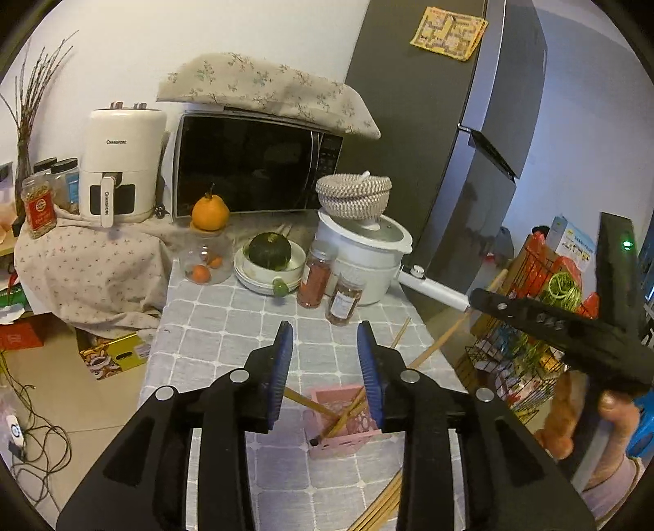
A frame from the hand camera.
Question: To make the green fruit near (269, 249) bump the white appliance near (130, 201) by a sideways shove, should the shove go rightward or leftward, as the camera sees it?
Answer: leftward

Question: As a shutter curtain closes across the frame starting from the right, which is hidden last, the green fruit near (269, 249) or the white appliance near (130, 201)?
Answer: the white appliance

